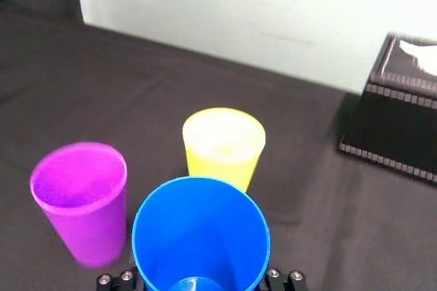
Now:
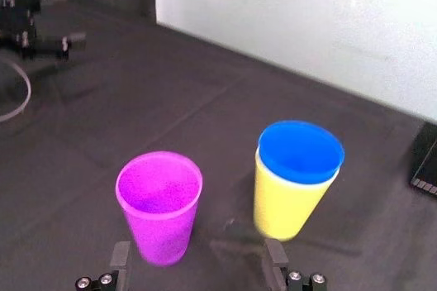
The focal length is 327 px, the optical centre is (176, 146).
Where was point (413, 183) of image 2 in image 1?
[341, 148]
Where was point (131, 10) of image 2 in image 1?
[56, 14]
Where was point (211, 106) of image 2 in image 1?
[143, 98]
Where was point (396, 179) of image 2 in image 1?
[326, 147]
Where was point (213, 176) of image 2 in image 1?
[149, 167]
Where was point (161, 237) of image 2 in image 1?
[89, 234]
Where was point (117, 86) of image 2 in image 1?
[41, 88]
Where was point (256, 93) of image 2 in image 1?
[187, 81]
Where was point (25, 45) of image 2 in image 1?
out of view
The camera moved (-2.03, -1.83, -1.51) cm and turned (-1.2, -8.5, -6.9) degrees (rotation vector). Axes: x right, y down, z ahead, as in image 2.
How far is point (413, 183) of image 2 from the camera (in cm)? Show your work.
In image 1: (341, 148)
Lens distortion: small
Corrected for the turn = (341, 148) rotated by (1.2, 8.5, 6.9) degrees = (406, 166)
Disparity in y = 166 - 183 = -17 px
Pixels from centre = 166 - 146 = 20 px
Depth = (focal length × move down - pixels from centre × move ahead) / disparity = (327 × (-1.83) - 20 × (-1.51)) / (-17) = (-598.41 - (-30.2)) / (-17) = -568.21 / (-17) = 33.4 cm
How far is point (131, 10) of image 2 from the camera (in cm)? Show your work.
In image 1: (56, 14)
Lens distortion: small
Corrected for the turn = (56, 14) rotated by (1.2, 8.5, 6.9) degrees = (124, 1)
Disparity in y = 1 - 10 = -9 px, too small to triangulate
Estimated depth ≈ 92.4 cm
